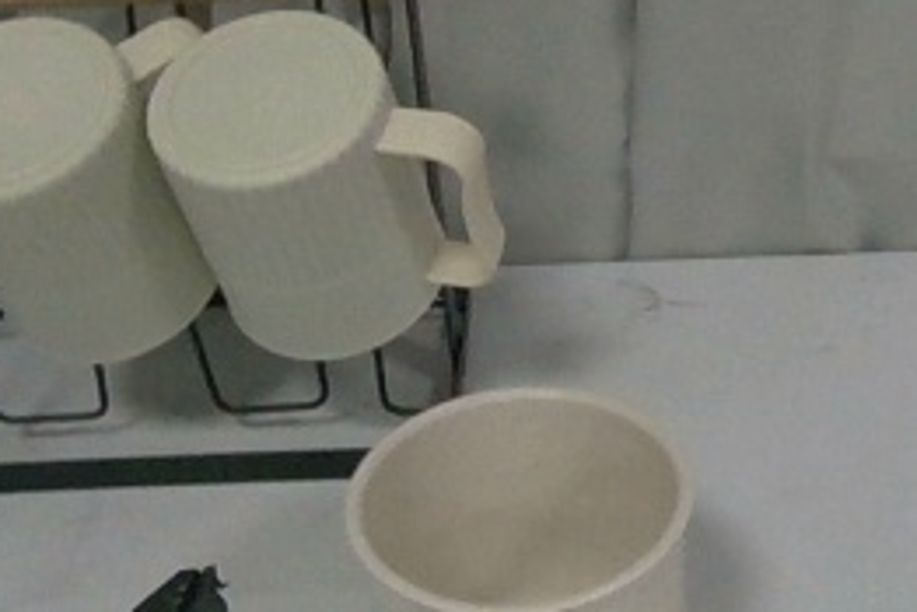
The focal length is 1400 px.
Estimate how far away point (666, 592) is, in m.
0.367
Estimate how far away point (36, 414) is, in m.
0.537
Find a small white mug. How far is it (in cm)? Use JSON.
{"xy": [12, 134], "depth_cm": 42.2}
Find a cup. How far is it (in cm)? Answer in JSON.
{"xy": [519, 512], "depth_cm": 44.0}
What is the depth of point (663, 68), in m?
0.569
